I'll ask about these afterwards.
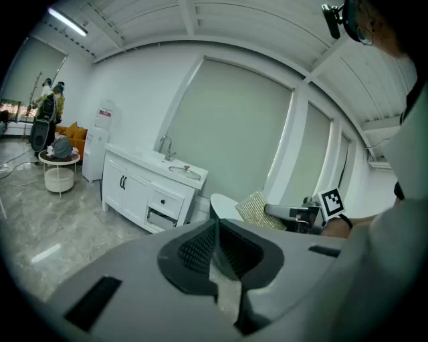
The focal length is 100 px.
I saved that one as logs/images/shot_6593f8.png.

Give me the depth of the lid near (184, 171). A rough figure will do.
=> 96 cm.
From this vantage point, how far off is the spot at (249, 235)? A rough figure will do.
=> 7 cm.
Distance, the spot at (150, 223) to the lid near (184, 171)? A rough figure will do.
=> 61 cm.
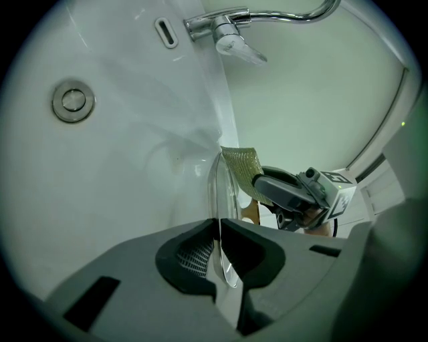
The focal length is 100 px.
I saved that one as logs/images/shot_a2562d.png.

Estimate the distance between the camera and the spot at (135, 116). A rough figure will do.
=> 14 cm.
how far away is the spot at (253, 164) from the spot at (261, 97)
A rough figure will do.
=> 41 cm.
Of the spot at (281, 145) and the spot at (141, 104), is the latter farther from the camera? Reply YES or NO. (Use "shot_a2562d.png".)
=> NO.
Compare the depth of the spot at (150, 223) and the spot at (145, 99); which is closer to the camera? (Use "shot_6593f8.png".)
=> The spot at (150, 223).
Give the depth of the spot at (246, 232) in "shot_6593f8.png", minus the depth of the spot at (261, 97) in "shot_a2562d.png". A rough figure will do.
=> -30 cm.
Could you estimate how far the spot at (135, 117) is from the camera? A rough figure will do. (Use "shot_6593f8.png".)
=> 116 cm.
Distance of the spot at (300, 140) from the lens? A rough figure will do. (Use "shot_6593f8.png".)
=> 112 cm.
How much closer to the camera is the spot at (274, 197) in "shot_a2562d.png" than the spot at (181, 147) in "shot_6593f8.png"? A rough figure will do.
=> 120 cm.
